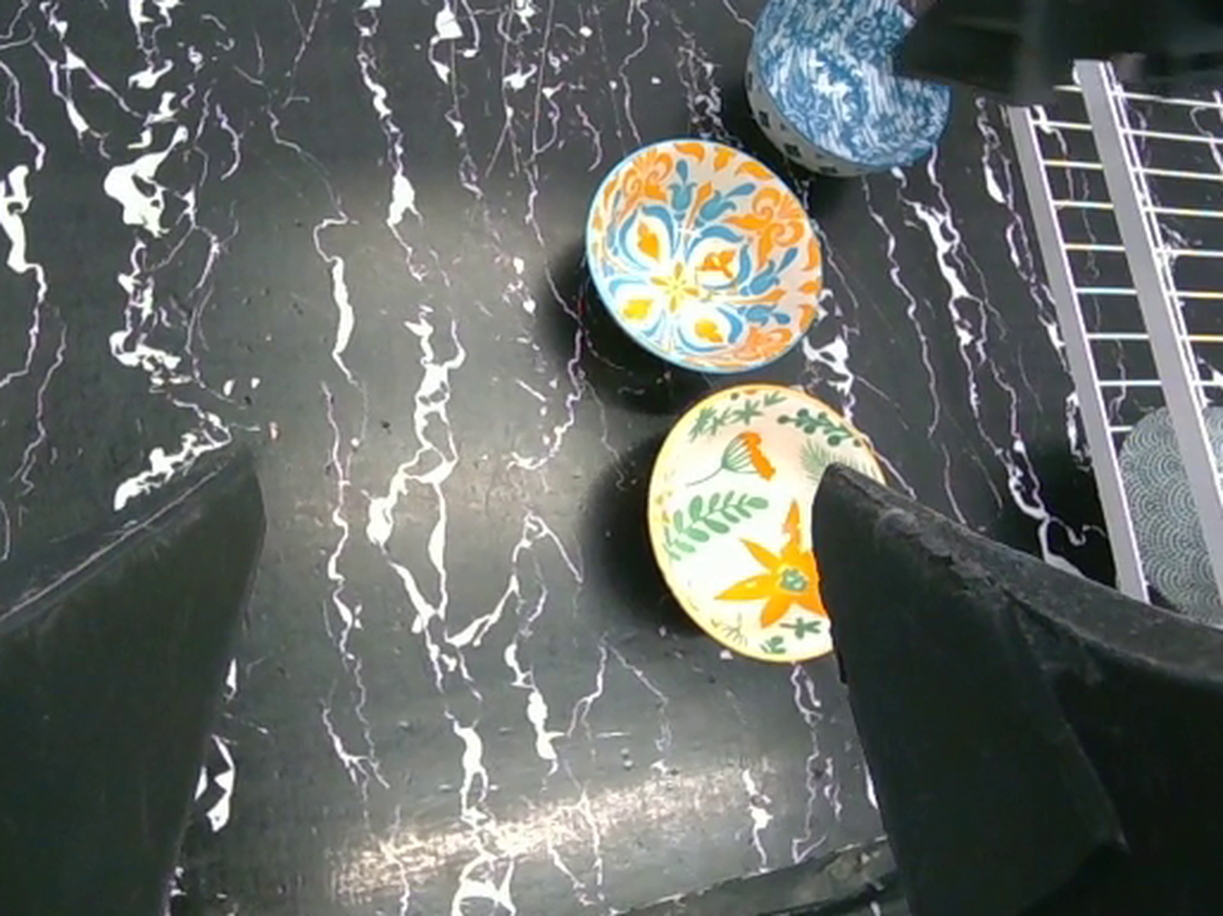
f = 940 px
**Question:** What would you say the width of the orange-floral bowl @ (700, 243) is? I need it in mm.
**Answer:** 119 mm

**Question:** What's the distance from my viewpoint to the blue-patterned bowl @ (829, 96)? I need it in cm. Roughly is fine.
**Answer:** 55 cm

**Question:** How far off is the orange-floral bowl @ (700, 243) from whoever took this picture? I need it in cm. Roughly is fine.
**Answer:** 50 cm

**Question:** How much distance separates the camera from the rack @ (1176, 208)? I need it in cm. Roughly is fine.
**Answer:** 61 cm

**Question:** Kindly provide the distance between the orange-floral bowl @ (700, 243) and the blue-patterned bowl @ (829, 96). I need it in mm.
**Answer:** 138 mm

